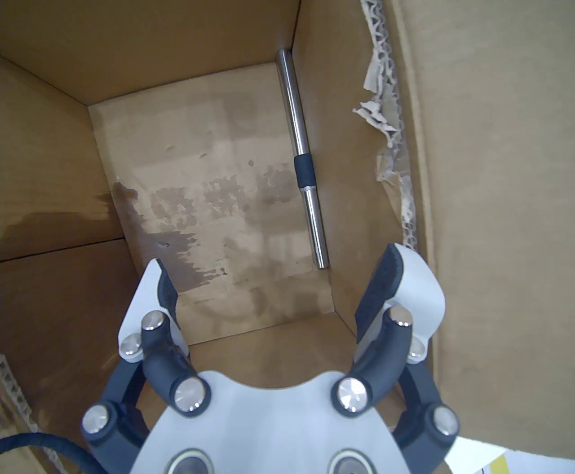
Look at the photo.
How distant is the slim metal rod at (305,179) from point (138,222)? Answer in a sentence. The straight-line distance between point (138,222) and the slim metal rod at (305,179) is 18.5 cm.
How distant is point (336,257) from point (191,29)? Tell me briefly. The straight-line distance between point (191,29) and point (336,257) is 23.3 cm.
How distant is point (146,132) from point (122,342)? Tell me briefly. The straight-line distance between point (122,342) and point (146,132) is 22.1 cm.
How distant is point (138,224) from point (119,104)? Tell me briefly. The straight-line distance between point (119,104) and point (138,224) is 12.6 cm.
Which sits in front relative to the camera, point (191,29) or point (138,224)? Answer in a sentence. Of point (191,29) and point (138,224), the shallower in depth is point (191,29).
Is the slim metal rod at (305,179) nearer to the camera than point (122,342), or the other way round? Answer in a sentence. From the camera's viewpoint, the closer of point (122,342) and the slim metal rod at (305,179) is point (122,342).
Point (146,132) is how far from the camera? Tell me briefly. Measured from the camera, point (146,132) is 21.8 cm away.
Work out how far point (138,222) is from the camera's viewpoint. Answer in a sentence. In this image, the depth of point (138,222) is roughly 23.3 cm.
